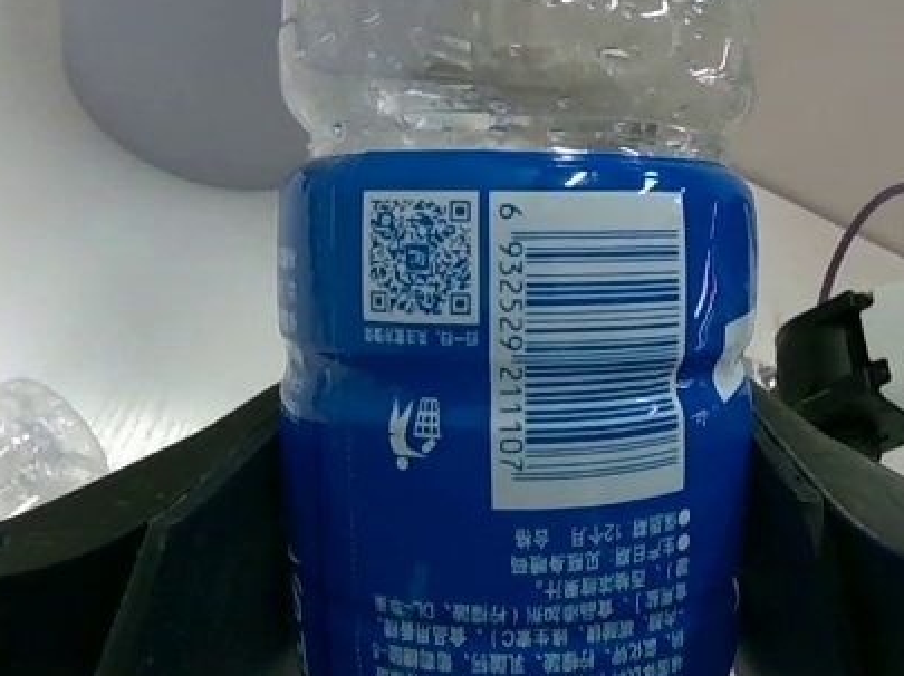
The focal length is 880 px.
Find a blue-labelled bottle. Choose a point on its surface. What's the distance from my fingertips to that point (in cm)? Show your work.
Where the fingertips would meet: at (515, 384), depth ≈ 14.9 cm
Blue-labelled bottle: at (518, 230), depth ≈ 9.2 cm
Ahead = object depth - fingertip depth = 9.2 - 14.9 = -5.7 cm
Right of the fingertips ≈ 0.3 cm
Down from the fingertips ≈ -2.3 cm
Straight-line distance = √(ahead² + right² + down²) = √((-5.7)² + 0.3² + (-2.3)²) = 6.2 cm
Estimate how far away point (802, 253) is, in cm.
75.7
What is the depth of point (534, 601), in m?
0.095
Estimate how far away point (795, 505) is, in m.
0.090
